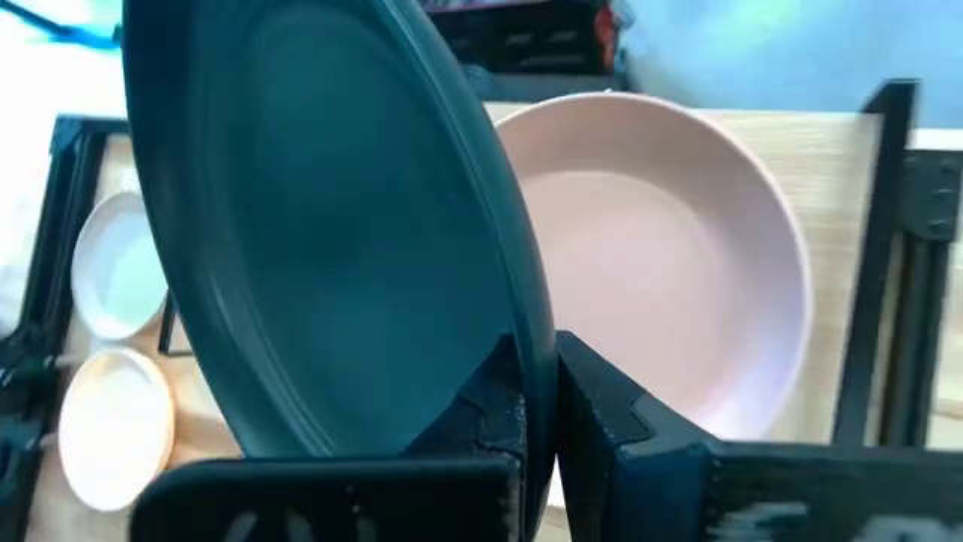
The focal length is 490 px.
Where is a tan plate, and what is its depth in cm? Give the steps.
Location: (115, 434)
Edges: (115, 350), (115, 509)
Apparent span = 509 - 350 = 159 px
Actual span: about 19.2 cm
Depth = focal length * actual span / apparent span = 490 * 19.2 / 159 = 59.2 cm
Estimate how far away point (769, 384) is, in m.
0.21
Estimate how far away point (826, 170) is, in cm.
23.7
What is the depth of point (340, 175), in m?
0.15
